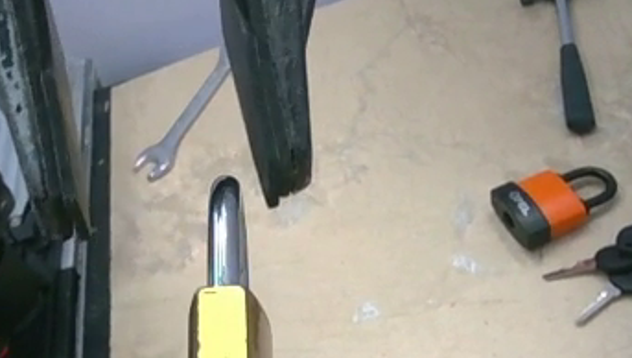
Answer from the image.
please estimate depth for point 360,187
I need it in millimeters.
Answer: 588
Does point 113,91 appear closer to the camera than point 316,181 in this picture?
Answer: no
depth of point 253,50
I need it in millimeters.
Answer: 132
Depth check: which is nearer the camera, point 297,178 or point 349,242?
Answer: point 297,178
the depth at point 472,281? I need it in millimeters.
Answer: 508
If you stretched a string from point 113,91 straight to point 349,242, how long would it be? I need it in millimeters.
Answer: 329
need distance point 253,50 to point 472,281
I need it in millimeters.
Answer: 400
